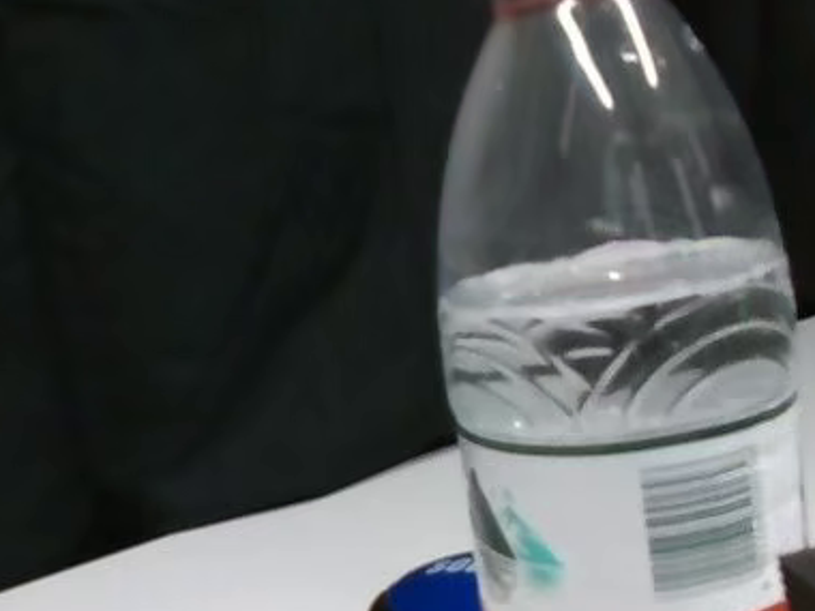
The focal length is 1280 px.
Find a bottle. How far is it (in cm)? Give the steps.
Position in the image: (616, 307)
Opposite edges: (445, 349), (794, 312)
Size in pixels = √((794 - 445)² + (349 - 312)²) = 351 px
True size ≈ 6.2 cm
Distance = focal length · true size / size in pixels = 1280 · 6.2 / 351 = 22.6 cm
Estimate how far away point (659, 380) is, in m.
0.221
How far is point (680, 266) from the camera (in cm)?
21.9
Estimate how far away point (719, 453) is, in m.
0.227
